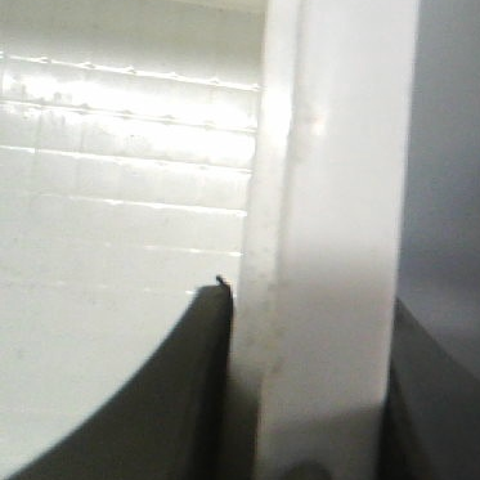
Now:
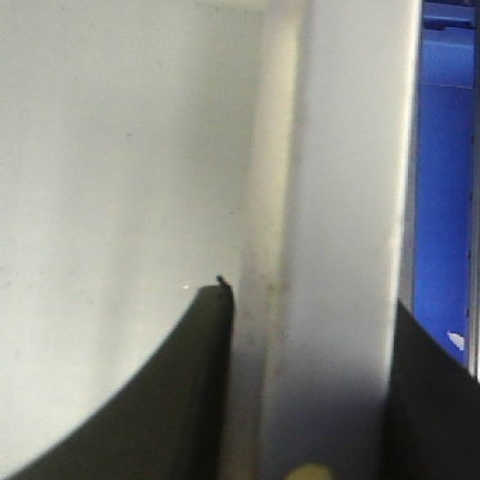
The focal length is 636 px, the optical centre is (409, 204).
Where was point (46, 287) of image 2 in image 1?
[46, 287]
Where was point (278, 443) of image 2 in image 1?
moved
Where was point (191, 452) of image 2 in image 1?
on the gripper
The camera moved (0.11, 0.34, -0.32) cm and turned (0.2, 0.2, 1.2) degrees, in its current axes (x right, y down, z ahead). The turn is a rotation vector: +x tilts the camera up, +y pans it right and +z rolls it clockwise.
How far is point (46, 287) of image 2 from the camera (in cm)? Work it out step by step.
Match in image 1: (46, 287)
Lens distortion: too large to triangulate
Depth by eye ≈ 27.2 cm
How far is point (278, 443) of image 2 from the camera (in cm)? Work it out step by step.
Match in image 1: it moved, so can't triangulate
Depth by eye ≈ 7.7 cm
